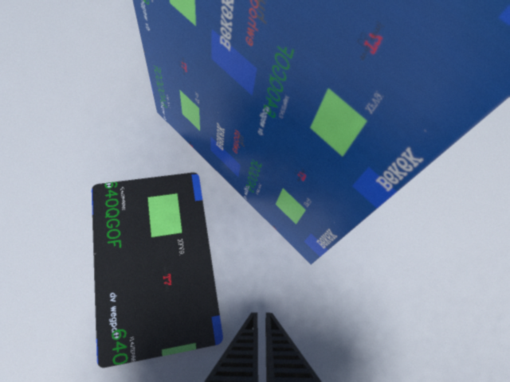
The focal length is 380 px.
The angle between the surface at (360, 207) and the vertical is 0 deg.
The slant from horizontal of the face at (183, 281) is 0 deg.
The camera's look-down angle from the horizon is 66 deg.
